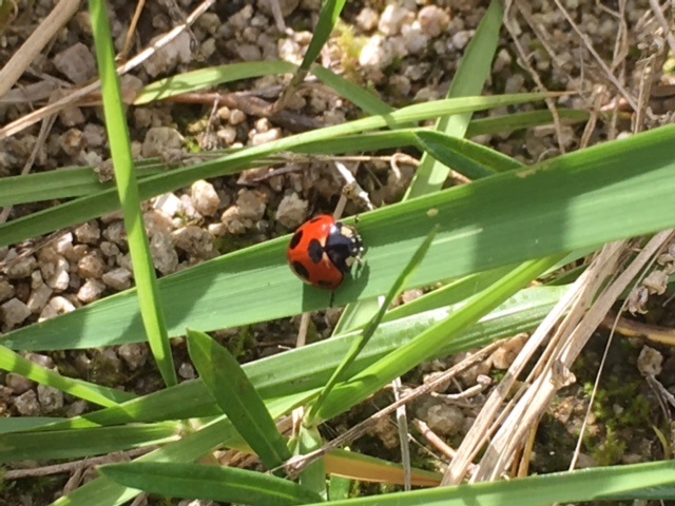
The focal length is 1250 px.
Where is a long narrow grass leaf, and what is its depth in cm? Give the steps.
Pixel: (237, 399)
Opposite edges: (191, 330), (281, 464)
Apparent span = √((281 - 191)² + (464 - 330)²) = 161 px
Real span ≈ 1.4 cm
Distance = focal length × real span / apparent span = 1250 × 1.4 / 161 = 10.9 cm
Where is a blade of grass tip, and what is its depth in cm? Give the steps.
Pixel: (428, 339)
Opposite edges: (314, 420), (561, 255)
Apparent span = √((561 - 314)² + (420 - 255)²) = 297 px
Real span ≈ 2.8 cm
Distance = focal length × real span / apparent span = 1250 × 2.8 / 297 = 11.8 cm
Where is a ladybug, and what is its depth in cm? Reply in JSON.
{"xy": [324, 251], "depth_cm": 12.1}
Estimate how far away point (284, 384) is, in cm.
12.0
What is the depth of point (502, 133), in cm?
14.4
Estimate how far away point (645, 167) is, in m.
0.107
